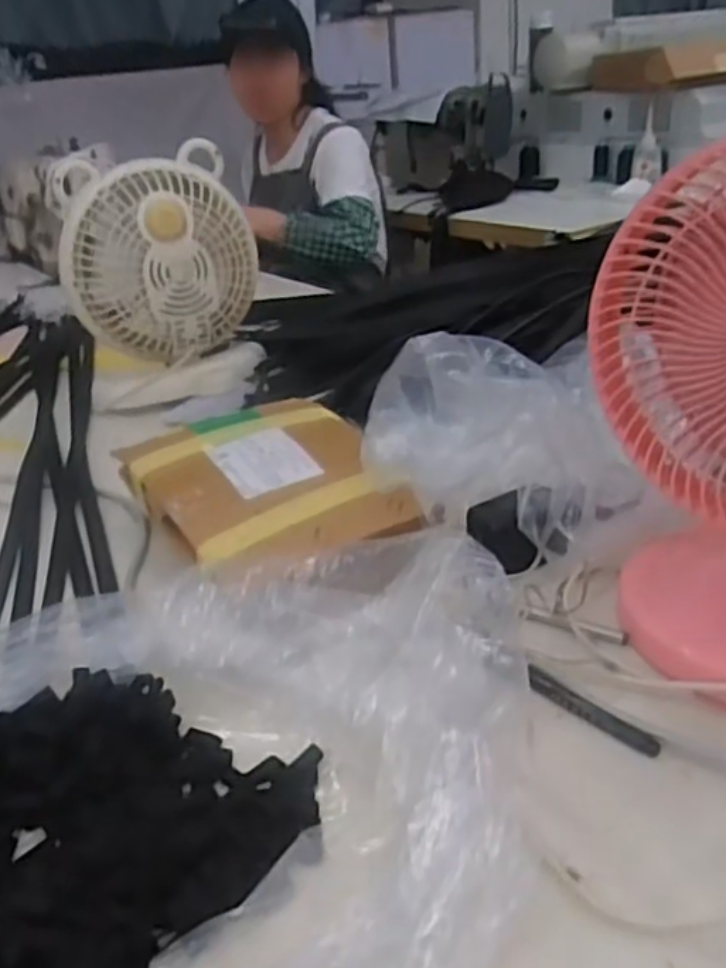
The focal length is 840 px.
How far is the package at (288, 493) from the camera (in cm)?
67.2
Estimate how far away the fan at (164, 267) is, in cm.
95.2
